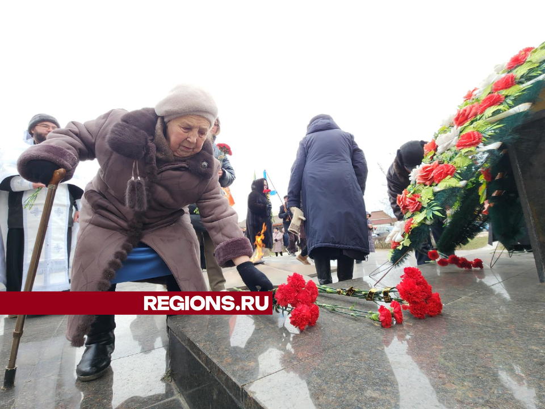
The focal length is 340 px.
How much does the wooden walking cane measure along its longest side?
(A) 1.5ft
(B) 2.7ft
B
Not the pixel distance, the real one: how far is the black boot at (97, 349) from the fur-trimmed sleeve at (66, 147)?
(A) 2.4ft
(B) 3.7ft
A
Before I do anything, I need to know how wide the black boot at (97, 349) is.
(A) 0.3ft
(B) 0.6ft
A
